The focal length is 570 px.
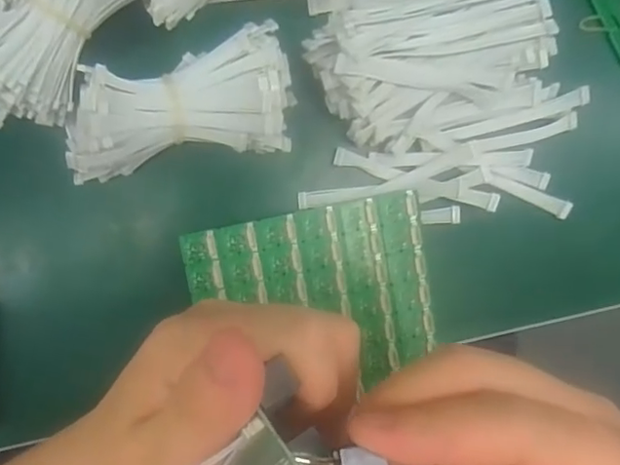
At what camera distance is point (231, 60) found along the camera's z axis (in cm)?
27.6

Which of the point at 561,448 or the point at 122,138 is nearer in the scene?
the point at 561,448

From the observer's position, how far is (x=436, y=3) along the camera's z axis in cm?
30.9

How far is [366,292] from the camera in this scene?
1.037 feet

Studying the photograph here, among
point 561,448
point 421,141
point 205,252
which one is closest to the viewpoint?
point 561,448

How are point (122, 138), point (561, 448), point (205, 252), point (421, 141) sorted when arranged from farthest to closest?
point (421, 141) > point (205, 252) > point (122, 138) > point (561, 448)

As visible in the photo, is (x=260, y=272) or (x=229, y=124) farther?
(x=260, y=272)

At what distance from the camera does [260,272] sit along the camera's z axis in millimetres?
303

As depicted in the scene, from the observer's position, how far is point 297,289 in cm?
30.8

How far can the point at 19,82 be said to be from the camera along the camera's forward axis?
249 mm

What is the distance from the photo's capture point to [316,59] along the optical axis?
302 mm

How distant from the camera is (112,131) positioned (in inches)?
10.08

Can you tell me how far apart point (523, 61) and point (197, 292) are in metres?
0.208

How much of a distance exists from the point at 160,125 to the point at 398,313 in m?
0.160

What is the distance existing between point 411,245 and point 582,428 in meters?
0.165

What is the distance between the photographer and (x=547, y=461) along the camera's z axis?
15.9cm

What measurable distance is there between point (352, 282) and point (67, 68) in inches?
7.07

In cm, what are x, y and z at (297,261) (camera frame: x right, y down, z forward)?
(-0.8, 1.6, 30.6)

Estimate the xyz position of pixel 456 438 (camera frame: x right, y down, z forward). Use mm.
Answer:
(39, 56, 159)

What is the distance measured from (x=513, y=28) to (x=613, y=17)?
0.251ft

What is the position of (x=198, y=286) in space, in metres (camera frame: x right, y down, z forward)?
(-0.060, 0.029, 0.300)

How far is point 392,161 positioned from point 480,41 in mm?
70

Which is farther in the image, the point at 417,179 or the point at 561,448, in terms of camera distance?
the point at 417,179
